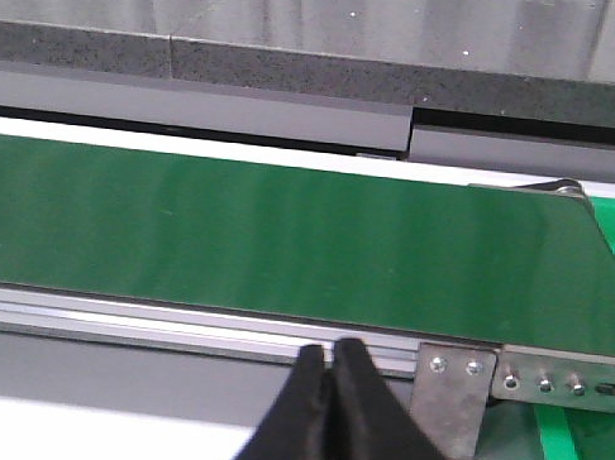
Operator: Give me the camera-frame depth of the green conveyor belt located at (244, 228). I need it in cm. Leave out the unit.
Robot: 33.8
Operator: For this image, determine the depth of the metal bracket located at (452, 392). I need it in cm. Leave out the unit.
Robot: 28.1
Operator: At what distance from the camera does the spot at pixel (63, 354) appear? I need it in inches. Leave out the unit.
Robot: 13.3
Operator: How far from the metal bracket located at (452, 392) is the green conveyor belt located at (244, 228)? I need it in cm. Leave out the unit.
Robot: 13.6
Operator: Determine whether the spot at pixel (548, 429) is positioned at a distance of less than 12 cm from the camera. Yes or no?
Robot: No.
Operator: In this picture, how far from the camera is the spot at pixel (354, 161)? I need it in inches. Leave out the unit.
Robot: 22.7
